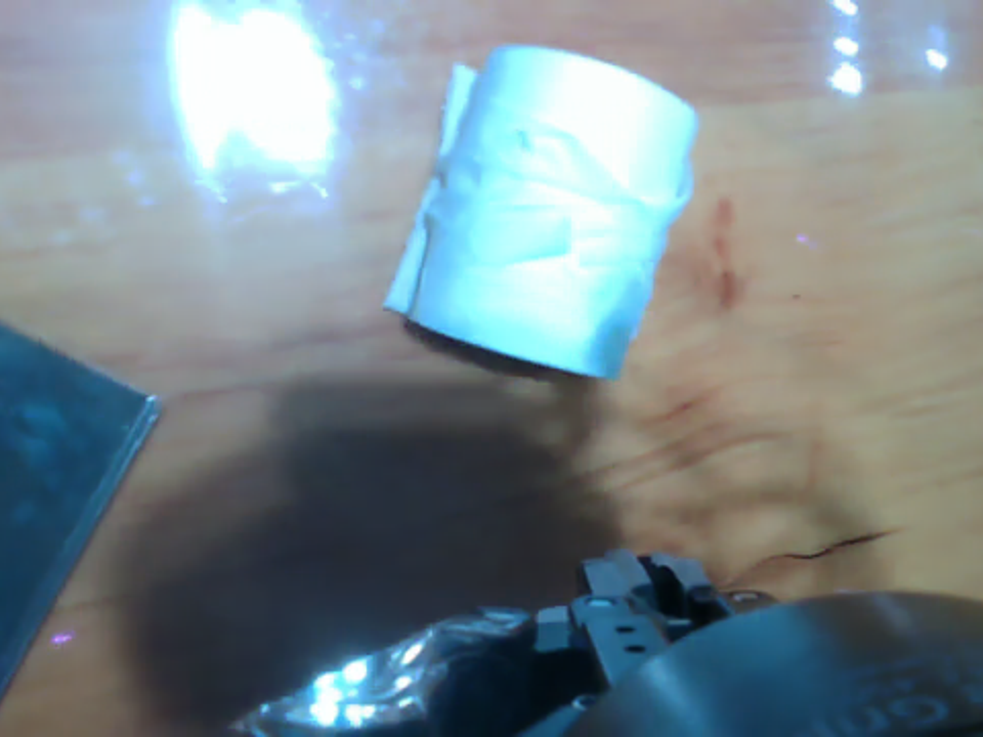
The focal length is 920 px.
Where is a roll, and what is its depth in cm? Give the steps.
Position in the image: (558, 193)
Endpoints: (507, 352), (593, 60)
Apparent span = sqrt((593 - 507)^2 + (352 - 60)^2) = 304 px
Physical span ≈ 10.5 cm
Depth = focal length * physical span / apparent span = 920 * 10.5 / 304 = 31.8 cm
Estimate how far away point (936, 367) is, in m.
0.465
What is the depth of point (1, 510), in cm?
38.8
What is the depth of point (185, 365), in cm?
39.3
